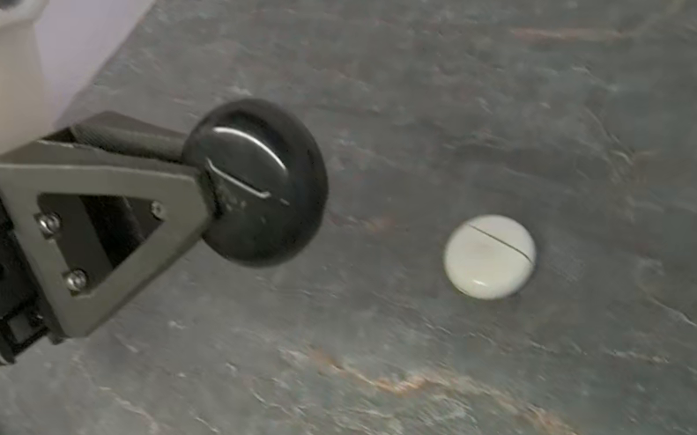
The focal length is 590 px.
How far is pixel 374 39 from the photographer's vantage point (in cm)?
53.3

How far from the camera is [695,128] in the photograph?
0.407 metres

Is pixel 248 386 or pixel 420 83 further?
pixel 420 83

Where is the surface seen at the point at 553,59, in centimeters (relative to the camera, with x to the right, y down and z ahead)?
(13.2, -9.6, 46.6)

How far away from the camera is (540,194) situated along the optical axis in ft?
1.356

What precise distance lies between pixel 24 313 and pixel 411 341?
0.253m

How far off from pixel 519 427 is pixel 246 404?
6.61 inches

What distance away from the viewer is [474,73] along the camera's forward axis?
0.480m

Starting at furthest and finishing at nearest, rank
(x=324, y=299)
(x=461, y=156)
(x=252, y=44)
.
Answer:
(x=252, y=44) → (x=461, y=156) → (x=324, y=299)

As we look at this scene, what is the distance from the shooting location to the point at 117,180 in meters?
0.166

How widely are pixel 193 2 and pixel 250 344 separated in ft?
1.293

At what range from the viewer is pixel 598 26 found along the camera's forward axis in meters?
0.468

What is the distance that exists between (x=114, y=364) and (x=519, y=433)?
0.970 ft

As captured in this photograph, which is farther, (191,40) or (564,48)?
(191,40)

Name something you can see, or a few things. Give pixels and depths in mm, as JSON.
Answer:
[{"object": "closed white case", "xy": [491, 256], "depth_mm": 379}]

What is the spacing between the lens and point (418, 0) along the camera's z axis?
1.764 ft

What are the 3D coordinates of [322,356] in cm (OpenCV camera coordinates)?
(-1.9, 8.7, 39.5)

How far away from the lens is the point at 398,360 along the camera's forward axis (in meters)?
0.379
